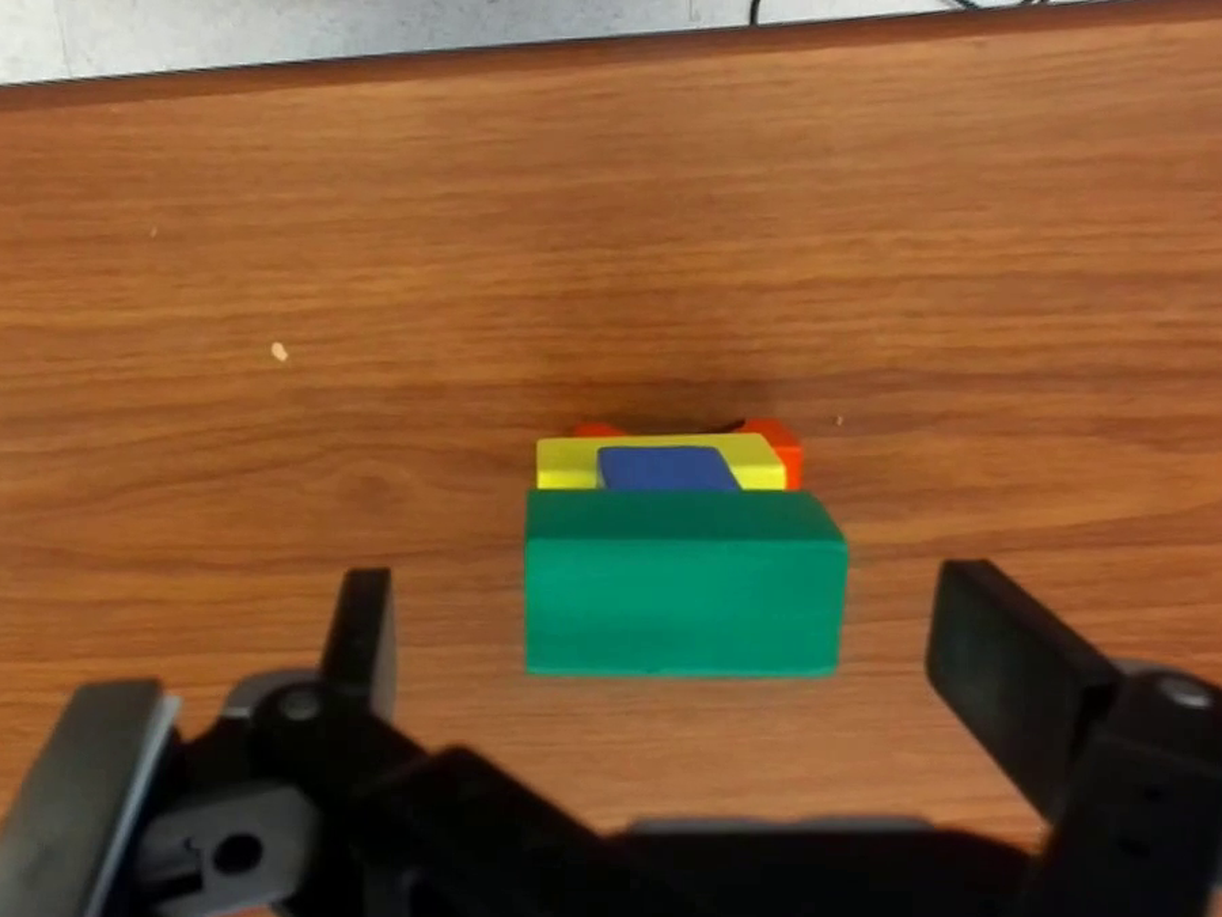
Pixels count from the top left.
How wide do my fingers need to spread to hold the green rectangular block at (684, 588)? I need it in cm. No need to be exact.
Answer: About 4 centimeters, judging by the image.
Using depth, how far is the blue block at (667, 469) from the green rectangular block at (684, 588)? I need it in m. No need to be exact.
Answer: The distance is about 0.05 meters.
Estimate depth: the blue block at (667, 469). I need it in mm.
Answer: The camera is 231 millimeters from the blue block at (667, 469).
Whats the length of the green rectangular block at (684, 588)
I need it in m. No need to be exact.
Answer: Approximately 0.06 meters.
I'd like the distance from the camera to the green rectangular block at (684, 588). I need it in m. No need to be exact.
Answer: About 0.19 meters from the camera.
